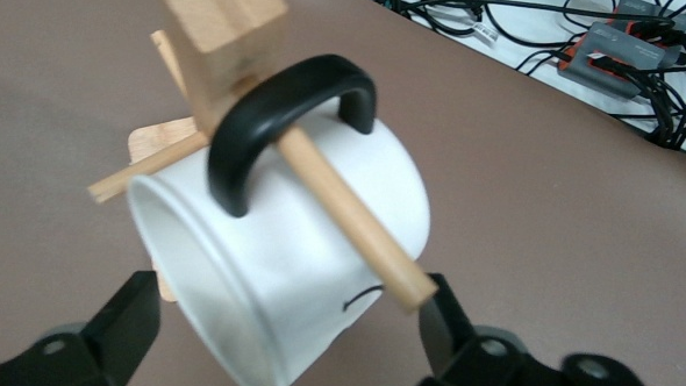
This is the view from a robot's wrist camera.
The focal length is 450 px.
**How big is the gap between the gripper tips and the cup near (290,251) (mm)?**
37 mm

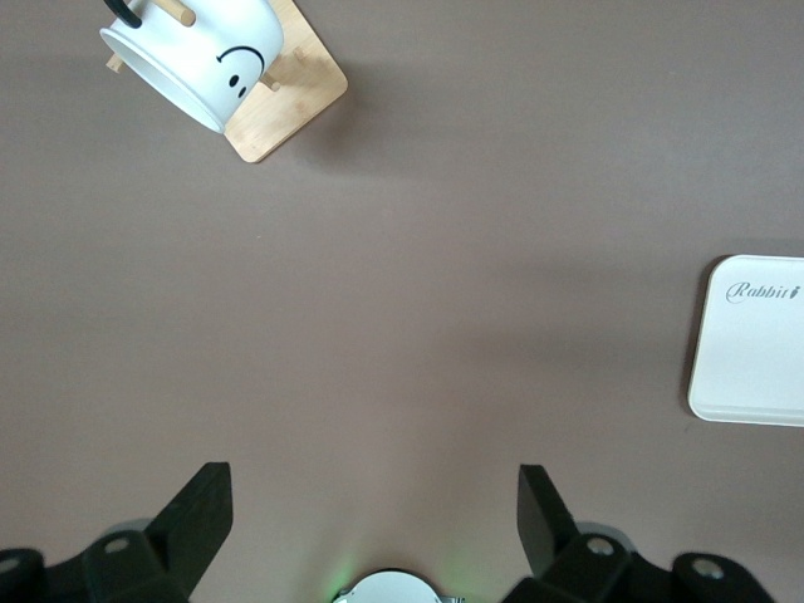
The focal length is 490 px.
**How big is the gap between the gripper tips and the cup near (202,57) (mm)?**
298 mm

